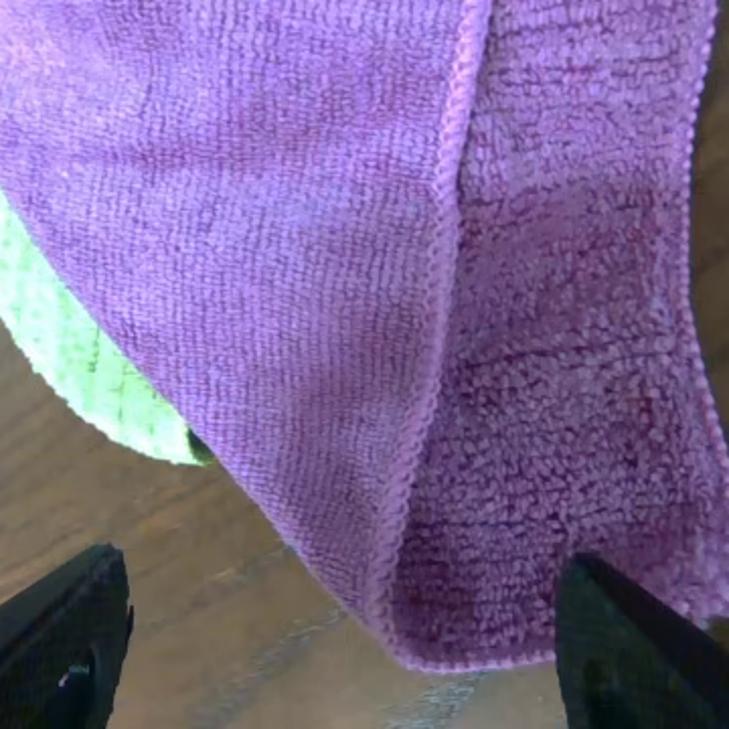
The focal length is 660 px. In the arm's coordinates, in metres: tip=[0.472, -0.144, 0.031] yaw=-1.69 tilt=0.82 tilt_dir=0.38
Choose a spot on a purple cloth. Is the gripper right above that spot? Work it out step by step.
Purple cloth: pixel (347, 191)
Going straight down, the gripper lands at: (397, 593)
Gap right in the image ≈ 0.000 m
Gap up in the image ≈ 0.068 m
Image right, in the arm's axes = (cos(yaw), sin(yaw)) = (cos(-1.69), sin(-1.69)) = (-0.119, -0.993)
Image up, in the arm's axes = (-sin(yaw), cos(yaw)) = (0.993, -0.119)
Move = gap right · image right + gap up · image up = 0.000 · (-0.119, -0.993) + 0.068 · (0.993, -0.119) = (0.068, -0.008) m
Goal = tip + move = (0.472, -0.144) + (0.068, -0.008) = (0.540, -0.152) m
Distance to move = √(0.068² + (-0.008)²) = 0.068 m
Lined up (within 0.02 m)? 0.068 ≥ 0.02, so no
